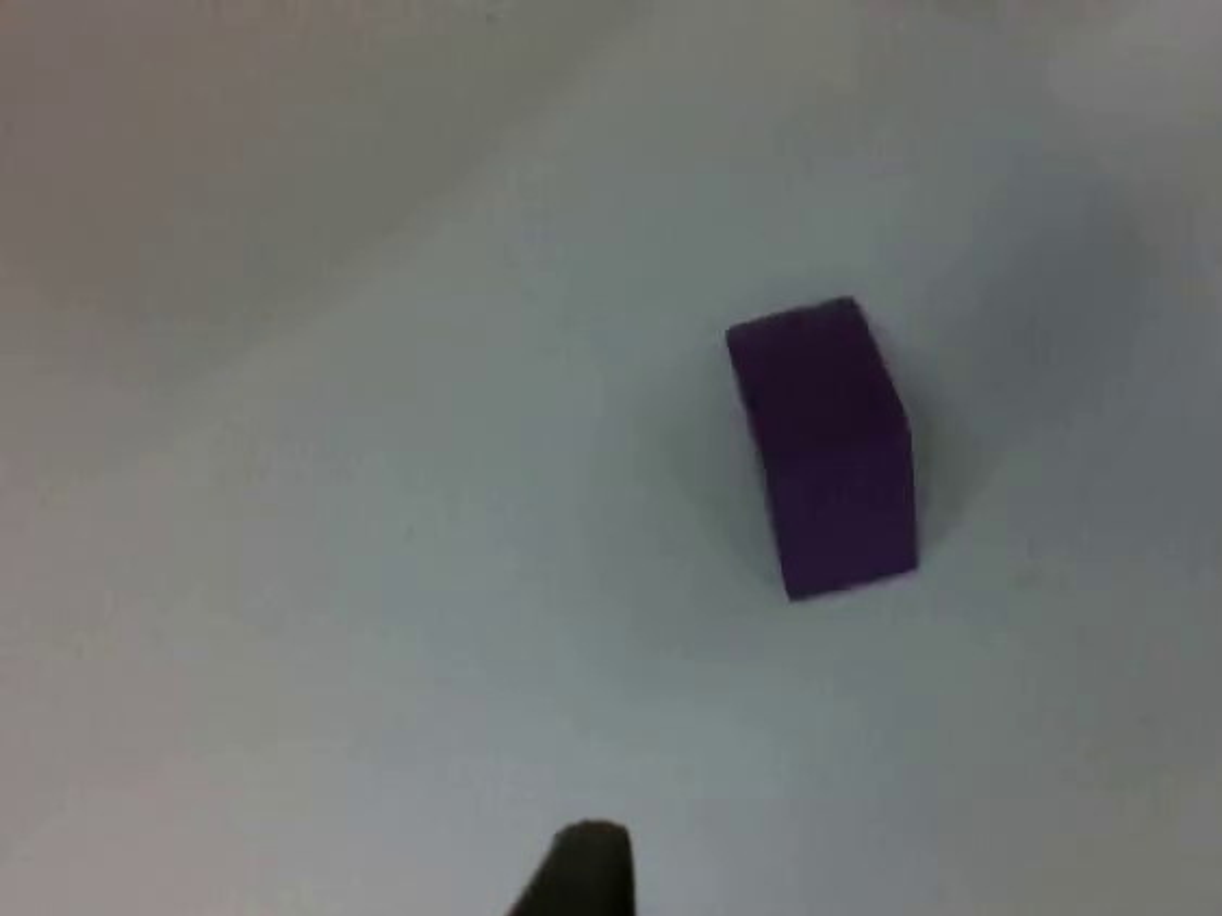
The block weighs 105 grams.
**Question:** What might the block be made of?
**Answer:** It looks like painted wood or plastic, though the dim image makes it hard to be sure.

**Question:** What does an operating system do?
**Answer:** It manages a computer's hardware and lets other programs run on it.

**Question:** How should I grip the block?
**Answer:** Gently, across two opposite flat sides.

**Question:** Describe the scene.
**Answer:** A single dark purple block sits on a plain, pale grey surface in dim light. Soft shadows fall around it, and a dark tip, probably part of the gripper, pokes in at the bottom edge.

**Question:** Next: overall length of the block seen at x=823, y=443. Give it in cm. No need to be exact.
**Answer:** 6 cm end to end.

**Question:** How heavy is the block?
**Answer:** 105 grams.

